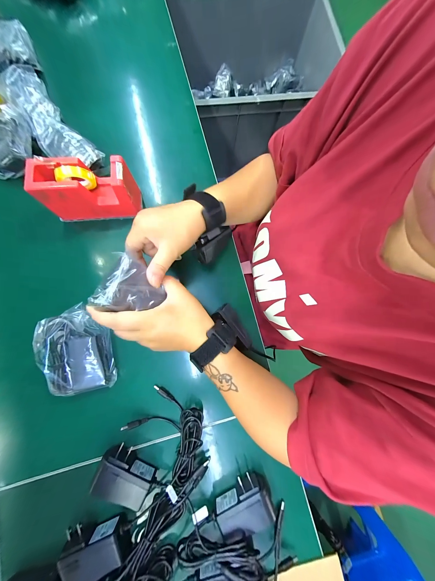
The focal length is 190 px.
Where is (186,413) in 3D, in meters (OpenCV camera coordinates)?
(-0.043, 0.166, 0.263)

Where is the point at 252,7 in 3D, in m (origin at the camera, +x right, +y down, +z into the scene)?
(0.115, -0.924, 0.635)

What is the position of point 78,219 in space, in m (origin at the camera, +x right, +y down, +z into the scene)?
(-0.232, -0.118, 0.323)

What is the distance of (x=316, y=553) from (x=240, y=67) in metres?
1.51

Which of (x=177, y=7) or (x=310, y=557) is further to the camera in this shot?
(x=177, y=7)

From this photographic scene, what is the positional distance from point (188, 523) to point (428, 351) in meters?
0.34

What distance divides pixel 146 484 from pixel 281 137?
18.85 inches

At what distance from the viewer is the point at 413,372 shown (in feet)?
0.47

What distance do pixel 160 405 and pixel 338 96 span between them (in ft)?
1.31

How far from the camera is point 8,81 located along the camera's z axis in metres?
0.32

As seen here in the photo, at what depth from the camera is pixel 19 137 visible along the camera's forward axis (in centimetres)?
30.6

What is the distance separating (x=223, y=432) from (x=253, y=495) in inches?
2.91

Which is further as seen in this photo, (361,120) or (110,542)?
(110,542)

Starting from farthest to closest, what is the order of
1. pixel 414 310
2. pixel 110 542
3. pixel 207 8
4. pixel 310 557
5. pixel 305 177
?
pixel 207 8 → pixel 310 557 → pixel 110 542 → pixel 305 177 → pixel 414 310

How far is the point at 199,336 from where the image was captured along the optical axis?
0.23m

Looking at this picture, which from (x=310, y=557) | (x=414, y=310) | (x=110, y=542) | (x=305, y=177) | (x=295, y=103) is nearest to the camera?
(x=414, y=310)

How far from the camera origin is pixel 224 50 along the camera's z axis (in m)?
0.80

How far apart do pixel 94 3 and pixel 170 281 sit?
2.608 feet

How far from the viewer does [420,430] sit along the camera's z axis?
134mm

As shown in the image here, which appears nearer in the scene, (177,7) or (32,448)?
(32,448)

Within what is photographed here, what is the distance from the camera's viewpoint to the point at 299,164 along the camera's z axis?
0.23 meters

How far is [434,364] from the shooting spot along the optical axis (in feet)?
0.44

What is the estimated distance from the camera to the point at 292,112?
560 millimetres
